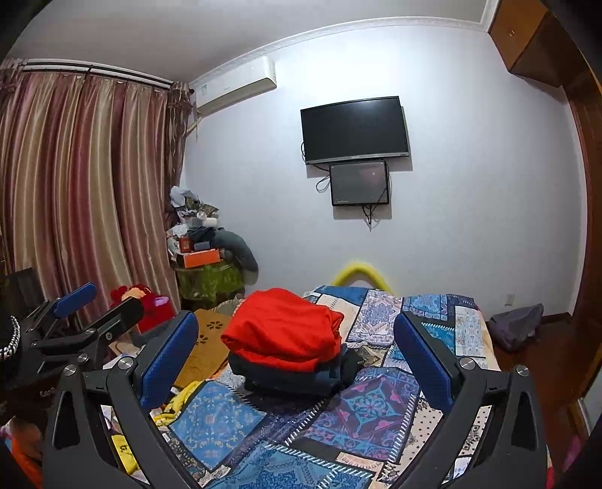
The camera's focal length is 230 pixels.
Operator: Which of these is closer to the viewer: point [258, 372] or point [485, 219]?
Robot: point [258, 372]
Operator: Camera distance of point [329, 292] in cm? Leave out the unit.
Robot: 95
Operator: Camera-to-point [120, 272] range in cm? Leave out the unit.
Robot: 147
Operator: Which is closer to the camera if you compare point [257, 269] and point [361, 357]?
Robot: point [361, 357]
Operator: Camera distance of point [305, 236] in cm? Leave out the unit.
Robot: 178
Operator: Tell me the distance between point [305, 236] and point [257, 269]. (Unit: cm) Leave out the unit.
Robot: 54
